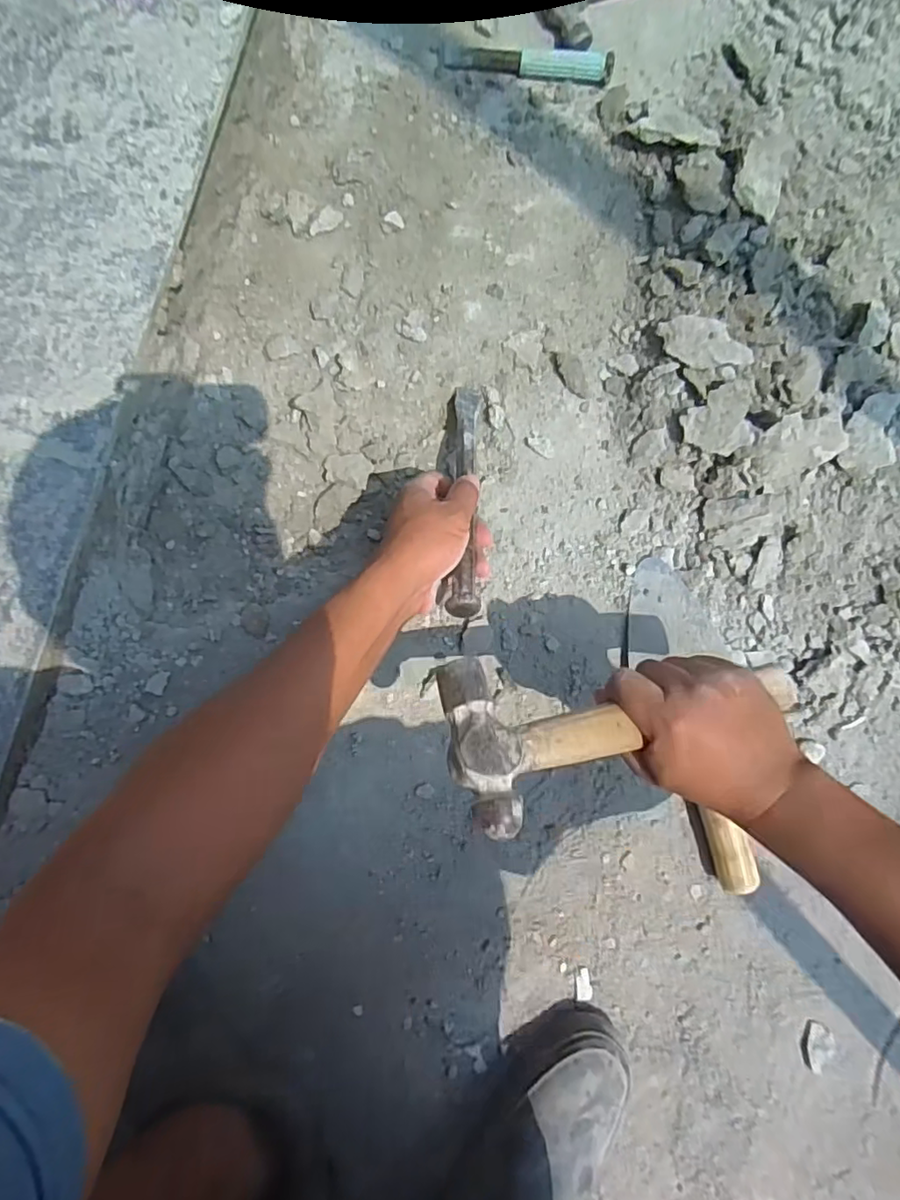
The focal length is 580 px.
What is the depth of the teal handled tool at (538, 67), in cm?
54.2
